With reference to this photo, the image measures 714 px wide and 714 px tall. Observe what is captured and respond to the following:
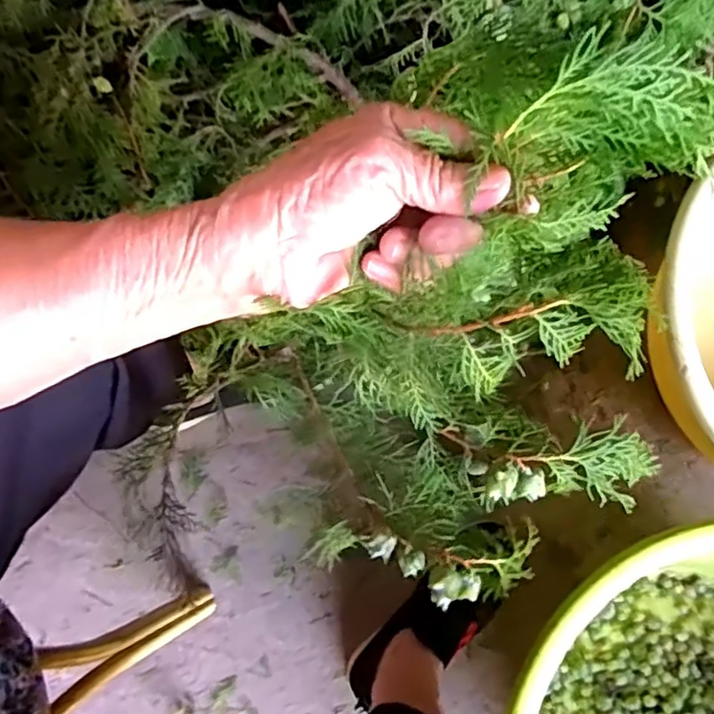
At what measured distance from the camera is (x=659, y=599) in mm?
679

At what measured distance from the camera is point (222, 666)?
70.8 centimetres

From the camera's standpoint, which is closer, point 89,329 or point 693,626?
point 89,329

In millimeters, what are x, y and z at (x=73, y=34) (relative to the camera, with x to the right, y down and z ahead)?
(-237, -271, 582)

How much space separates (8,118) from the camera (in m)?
0.62

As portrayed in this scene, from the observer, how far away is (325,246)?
0.27 m

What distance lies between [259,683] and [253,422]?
28.9 cm

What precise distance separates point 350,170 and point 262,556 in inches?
22.39

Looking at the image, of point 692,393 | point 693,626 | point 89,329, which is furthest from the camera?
point 693,626

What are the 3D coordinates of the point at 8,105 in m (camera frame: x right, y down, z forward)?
(-0.310, -0.223, 0.619)

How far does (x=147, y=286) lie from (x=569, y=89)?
0.18 m

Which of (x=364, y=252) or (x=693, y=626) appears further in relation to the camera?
(x=693, y=626)

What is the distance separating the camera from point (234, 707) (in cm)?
69.5

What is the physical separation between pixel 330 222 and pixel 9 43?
19.32 inches

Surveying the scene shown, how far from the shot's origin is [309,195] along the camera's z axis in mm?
254

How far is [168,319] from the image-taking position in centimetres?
28.5

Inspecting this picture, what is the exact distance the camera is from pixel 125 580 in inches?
28.67

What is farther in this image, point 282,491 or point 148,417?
point 282,491

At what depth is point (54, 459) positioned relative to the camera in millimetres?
407

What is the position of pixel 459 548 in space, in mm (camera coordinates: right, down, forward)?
(53, 99, 319)

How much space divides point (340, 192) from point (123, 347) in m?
0.12

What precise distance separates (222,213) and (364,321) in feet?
0.26

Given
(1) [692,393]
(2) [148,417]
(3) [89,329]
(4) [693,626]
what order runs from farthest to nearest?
(4) [693,626], (1) [692,393], (2) [148,417], (3) [89,329]
